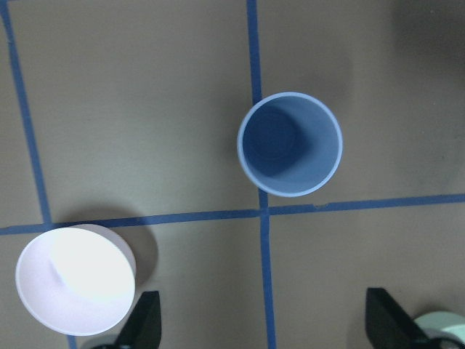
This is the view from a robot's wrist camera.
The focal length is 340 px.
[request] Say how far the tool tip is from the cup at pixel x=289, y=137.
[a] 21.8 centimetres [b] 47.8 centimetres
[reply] [a]
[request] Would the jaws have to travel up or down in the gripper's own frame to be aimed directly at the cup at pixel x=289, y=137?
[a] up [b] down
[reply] [a]
